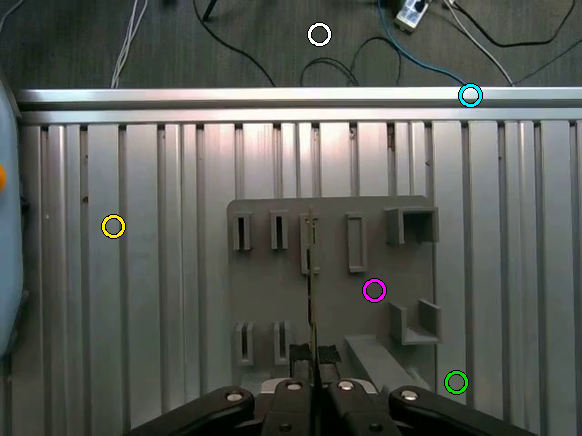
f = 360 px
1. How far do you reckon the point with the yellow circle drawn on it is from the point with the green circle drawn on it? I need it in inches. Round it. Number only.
15
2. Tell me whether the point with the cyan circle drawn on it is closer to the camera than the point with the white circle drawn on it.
yes
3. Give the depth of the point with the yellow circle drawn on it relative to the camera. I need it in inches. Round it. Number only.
14
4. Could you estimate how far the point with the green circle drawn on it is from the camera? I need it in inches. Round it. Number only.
15
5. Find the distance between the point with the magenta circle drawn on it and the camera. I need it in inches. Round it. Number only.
14
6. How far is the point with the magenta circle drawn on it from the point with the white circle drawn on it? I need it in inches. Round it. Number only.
43
